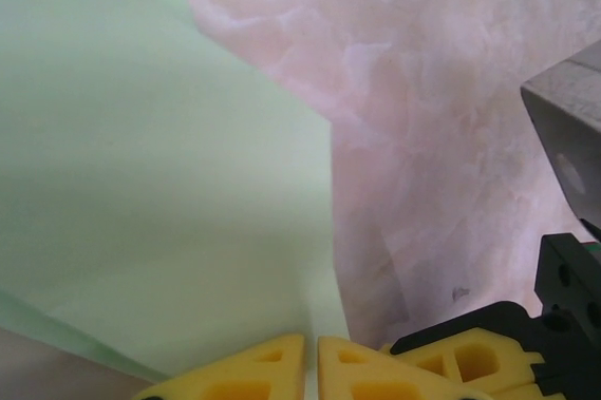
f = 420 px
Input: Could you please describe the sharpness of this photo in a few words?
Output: Somewhat soft and slightly blurry.
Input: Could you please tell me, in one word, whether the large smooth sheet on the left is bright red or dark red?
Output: Green
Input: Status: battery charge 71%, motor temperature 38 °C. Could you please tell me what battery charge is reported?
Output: The reported battery charge is 71%.
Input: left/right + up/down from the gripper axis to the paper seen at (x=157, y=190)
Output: left by 3 centimeters, then up by 4 centimeters
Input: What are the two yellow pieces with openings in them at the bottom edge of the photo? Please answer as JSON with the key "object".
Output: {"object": "gripper fingers"}
